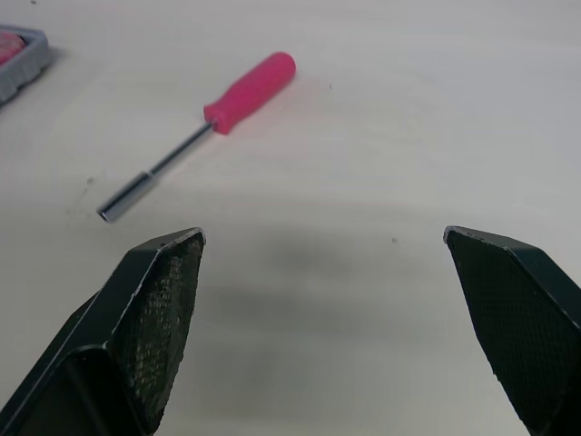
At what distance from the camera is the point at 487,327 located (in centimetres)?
8.0

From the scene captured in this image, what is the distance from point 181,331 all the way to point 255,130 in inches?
7.63

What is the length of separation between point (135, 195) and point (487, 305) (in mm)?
188

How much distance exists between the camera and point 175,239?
3.22 inches

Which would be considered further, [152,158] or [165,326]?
[152,158]

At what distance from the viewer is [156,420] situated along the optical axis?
6.7 cm

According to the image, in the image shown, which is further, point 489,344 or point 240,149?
point 240,149

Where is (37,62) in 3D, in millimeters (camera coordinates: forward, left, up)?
(252, 184, 114)

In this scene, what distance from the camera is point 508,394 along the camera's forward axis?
7.3 cm

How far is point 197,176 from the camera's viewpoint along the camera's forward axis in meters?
0.221

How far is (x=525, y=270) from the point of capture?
0.068 meters

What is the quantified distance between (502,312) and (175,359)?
0.231 feet

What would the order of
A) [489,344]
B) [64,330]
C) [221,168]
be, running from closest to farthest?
[64,330], [489,344], [221,168]

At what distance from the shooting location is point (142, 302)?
2.46 inches

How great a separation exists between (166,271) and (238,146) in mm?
178

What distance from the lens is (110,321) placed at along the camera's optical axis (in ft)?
0.185

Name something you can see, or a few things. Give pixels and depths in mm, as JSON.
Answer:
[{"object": "screwdriver", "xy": [219, 119], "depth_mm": 233}]

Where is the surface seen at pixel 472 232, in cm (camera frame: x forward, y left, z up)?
(9.2, -4.7, -0.3)
